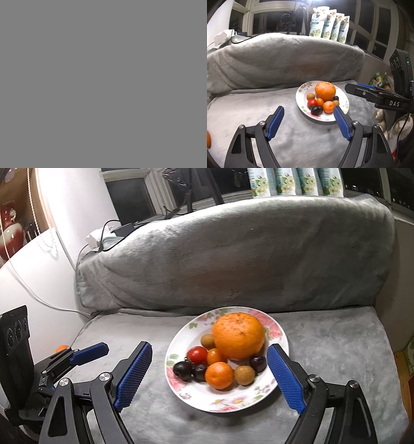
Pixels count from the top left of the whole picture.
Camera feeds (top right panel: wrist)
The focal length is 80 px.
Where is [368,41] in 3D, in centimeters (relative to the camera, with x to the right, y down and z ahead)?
(137.7, -103.3, 122.4)

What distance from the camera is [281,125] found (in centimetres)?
18.7

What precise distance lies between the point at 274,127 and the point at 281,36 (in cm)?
24.0

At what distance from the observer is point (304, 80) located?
0.312 meters

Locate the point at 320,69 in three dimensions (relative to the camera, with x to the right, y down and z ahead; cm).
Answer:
(4.5, -6.7, 31.3)

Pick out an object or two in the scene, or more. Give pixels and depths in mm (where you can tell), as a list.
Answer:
- big grey-covered cushion (284, 59): 228 mm
- red tomato (312, 103): 232 mm
- tripod (301, 18)
- white floral plate (344, 107): 238 mm
- small mandarin (328, 107): 223 mm

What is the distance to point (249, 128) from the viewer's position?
6.2 centimetres

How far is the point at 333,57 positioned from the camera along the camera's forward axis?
30.1 cm

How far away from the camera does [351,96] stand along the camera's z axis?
31.9 cm

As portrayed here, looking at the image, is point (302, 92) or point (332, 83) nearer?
point (302, 92)

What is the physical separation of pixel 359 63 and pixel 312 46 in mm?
305

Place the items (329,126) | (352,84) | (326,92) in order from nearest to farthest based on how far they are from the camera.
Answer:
(352,84), (329,126), (326,92)

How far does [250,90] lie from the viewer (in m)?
0.252

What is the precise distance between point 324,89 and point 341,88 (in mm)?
154

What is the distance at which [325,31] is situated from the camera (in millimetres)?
396

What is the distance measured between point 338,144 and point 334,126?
0.190 ft

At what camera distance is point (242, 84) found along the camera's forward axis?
225 mm

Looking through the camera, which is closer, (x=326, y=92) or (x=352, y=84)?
(x=352, y=84)
